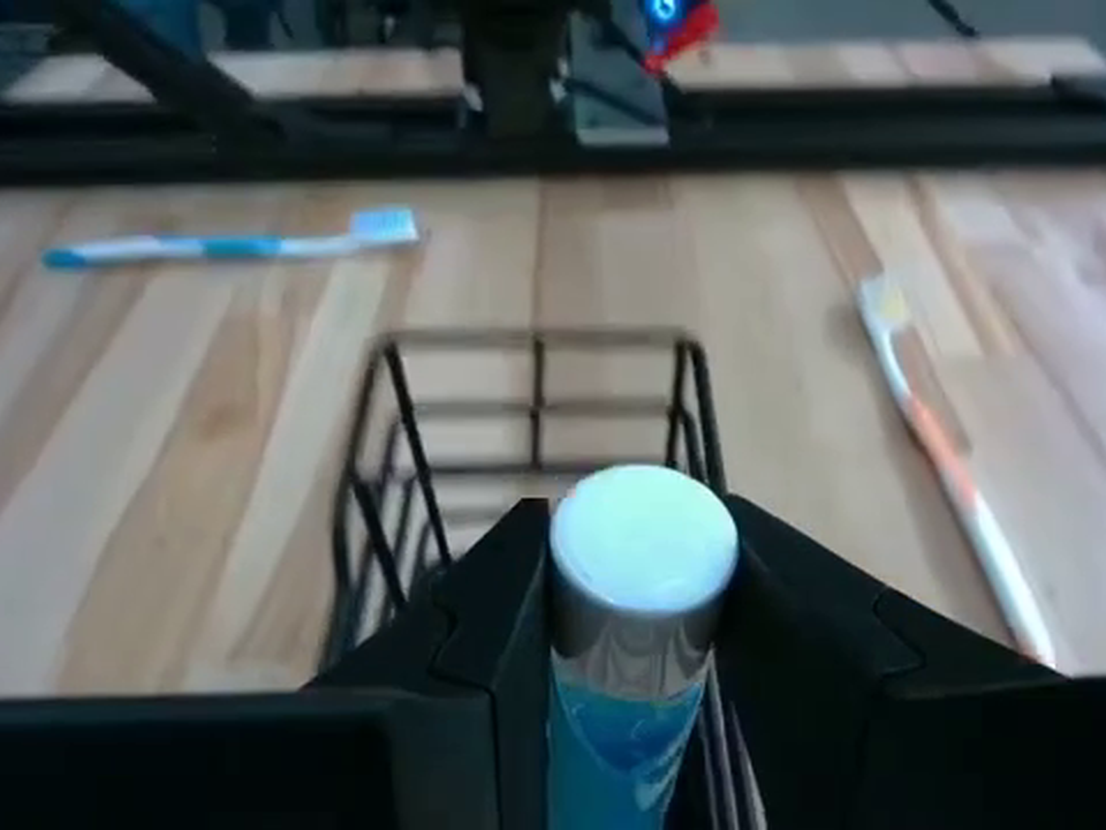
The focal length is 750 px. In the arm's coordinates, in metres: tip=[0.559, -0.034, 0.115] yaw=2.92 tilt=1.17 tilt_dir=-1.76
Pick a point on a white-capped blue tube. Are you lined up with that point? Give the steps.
White-capped blue tube: pixel (634, 602)
Where the gripper would land if lowered straight down: (643, 533)
Gap right in the image ≈ -0.003 m
Gap up in the image ≈ -0.014 m
Image right, in the arm's axes = (cos(yaw), sin(yaw)) = (cos(2.92), sin(2.92)) = (-0.976, 0.220)
Image up, in the arm's axes = (-sin(yaw), cos(yaw)) = (-0.220, -0.976)
Move = gap right × image right + gap up × image up = -0.003 × (-0.976, 0.220) + (-0.014) × (-0.220, -0.976) = (0.006, 0.013) m
Target = tip + move = (0.559, -0.034) + (0.006, 0.013) = (0.565, -0.021) m
Distance to move = √(0.006² + 0.013²) = 0.014 m
Lined up (within 0.02 m)? 0.014 < 0.02, so yes
